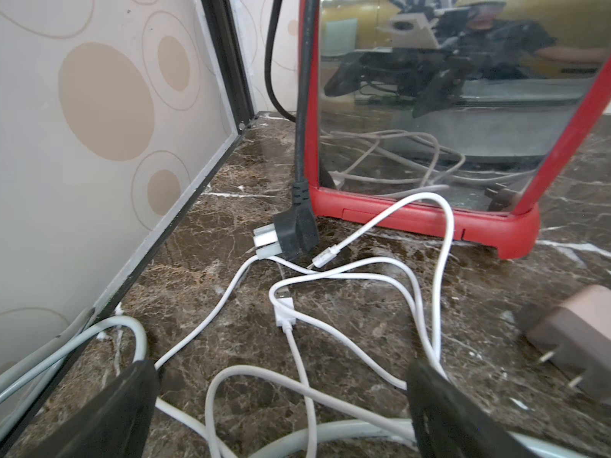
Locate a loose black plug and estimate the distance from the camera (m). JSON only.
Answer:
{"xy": [297, 233], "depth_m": 0.196}

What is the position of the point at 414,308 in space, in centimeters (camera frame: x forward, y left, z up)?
(18.9, -7.5, -5.2)

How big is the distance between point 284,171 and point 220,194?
3.22 inches

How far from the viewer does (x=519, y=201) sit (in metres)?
0.178

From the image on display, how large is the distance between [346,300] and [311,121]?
0.415 feet

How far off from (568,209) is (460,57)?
0.182 m

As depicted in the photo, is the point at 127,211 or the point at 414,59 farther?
the point at 127,211

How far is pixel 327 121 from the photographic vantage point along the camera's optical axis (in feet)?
0.595

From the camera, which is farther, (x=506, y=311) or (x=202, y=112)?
(x=202, y=112)

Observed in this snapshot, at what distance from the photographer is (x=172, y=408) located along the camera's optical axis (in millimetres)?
142

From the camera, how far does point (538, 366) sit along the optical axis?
0.547ft

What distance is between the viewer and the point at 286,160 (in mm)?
328

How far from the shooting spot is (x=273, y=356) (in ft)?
0.582

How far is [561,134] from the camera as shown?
0.493 feet

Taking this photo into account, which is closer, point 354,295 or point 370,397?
point 370,397

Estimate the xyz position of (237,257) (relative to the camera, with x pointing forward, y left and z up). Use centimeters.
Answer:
(23.5, 6.5, -2.5)

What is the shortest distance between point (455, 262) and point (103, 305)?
350 mm

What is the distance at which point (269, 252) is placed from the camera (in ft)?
0.690
